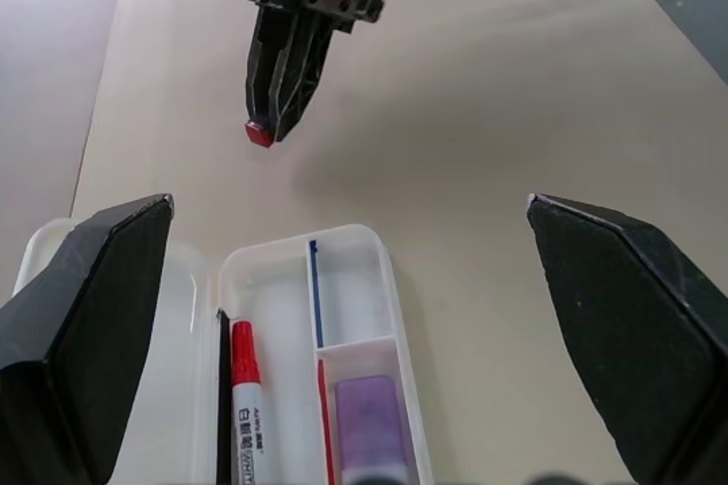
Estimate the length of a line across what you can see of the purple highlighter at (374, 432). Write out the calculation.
Physical span: about 2.5 cm
Opposite edges: (339, 437), (401, 429)
Span in the image = sqrt((401 - 339)^2 + (437 - 429)^2) = 63 px
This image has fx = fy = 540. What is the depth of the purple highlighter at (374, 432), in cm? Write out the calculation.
Depth = focal length * physical span / span in the image = 540 * 2.5 / 63 = 21.4 cm
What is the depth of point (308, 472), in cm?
22.1
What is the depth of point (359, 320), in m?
0.253
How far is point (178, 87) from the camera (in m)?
0.404
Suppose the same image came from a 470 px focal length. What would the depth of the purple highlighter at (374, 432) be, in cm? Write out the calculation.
Depth = focal length * physical span / span in the image = 470 * 2.5 / 63 = 18.7 cm
